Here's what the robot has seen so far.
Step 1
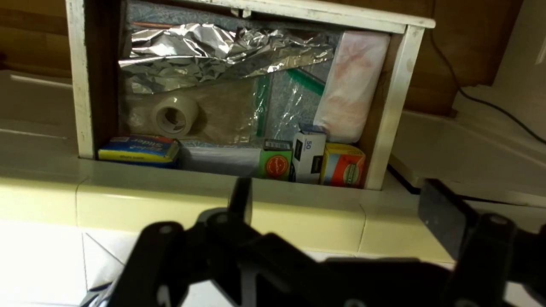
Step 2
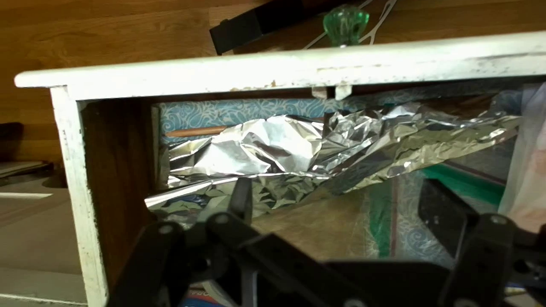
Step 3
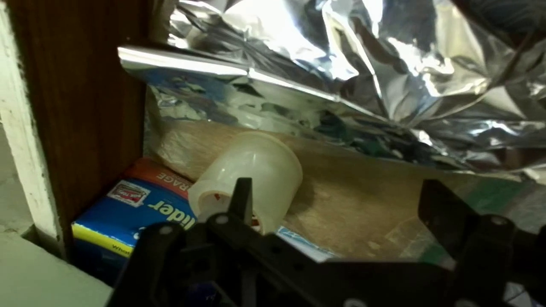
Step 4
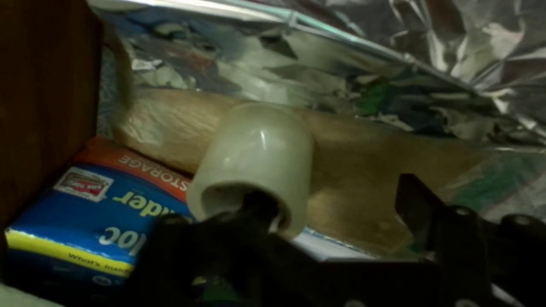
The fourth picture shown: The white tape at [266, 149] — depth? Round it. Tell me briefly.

Somewhere near 14 centimeters.

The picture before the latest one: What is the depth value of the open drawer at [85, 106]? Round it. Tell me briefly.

Roughly 17 centimeters from the viewpoint.

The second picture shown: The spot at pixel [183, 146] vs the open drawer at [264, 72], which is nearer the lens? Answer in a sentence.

I'd say the open drawer at [264, 72].

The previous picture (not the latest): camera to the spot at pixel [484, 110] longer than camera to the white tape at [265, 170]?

No

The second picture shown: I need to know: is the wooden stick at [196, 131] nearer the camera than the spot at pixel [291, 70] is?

No

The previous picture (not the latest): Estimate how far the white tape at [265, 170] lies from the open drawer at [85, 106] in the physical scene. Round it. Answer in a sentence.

I get 11 centimeters.

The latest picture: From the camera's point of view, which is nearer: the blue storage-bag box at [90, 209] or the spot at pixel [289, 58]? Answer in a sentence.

The spot at pixel [289, 58] is in front.

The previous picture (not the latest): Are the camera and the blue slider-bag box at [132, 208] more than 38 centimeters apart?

No

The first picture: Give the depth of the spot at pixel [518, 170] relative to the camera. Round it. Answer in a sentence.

I'd say 60 centimeters.

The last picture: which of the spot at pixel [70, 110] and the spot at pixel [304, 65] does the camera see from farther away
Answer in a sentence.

The spot at pixel [70, 110], it's more distant.

